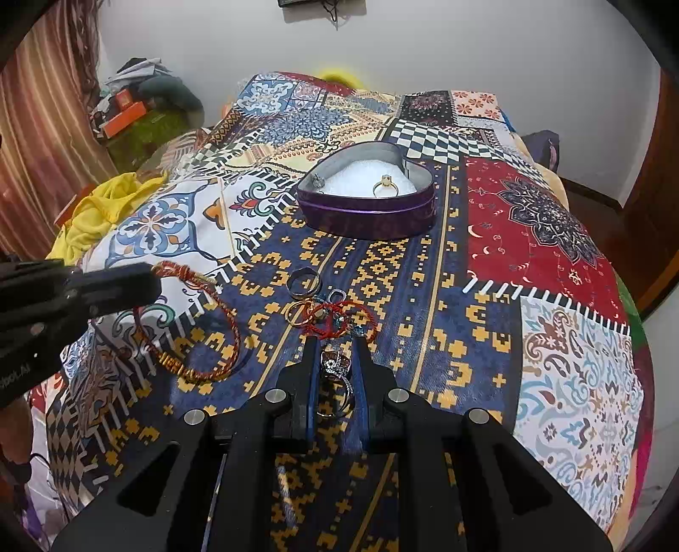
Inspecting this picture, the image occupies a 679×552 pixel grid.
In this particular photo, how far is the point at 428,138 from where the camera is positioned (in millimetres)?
265

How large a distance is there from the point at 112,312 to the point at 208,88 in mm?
1771

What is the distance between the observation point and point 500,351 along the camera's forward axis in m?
0.106

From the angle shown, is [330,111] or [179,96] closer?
[330,111]

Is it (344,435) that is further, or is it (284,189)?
(284,189)

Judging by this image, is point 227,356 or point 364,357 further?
point 227,356

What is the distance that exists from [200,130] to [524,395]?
3.931 feet

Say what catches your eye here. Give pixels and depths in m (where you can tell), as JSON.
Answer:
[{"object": "dark band ring", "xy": [304, 282]}, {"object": "gold ring", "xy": [385, 187]}, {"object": "silver stone ring", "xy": [335, 364]}, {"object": "purple heart-shaped tin", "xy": [369, 216], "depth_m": 0.166}, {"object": "curtain", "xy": [38, 127]}, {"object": "patchwork quilt", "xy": [530, 237], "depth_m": 0.152}]

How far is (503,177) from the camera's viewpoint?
0.675 feet

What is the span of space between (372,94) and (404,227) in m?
0.667

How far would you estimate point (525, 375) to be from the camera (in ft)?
0.309

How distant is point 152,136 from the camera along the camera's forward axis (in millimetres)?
1123

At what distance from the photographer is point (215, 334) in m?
0.145

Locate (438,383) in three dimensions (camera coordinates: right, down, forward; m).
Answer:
(0.049, 0.047, 0.107)

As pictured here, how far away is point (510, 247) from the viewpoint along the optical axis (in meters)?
0.149

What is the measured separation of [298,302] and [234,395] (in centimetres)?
6.5

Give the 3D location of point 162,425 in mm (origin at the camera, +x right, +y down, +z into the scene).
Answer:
(-90, 77, 103)

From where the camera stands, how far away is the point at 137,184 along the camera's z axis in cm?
57.1
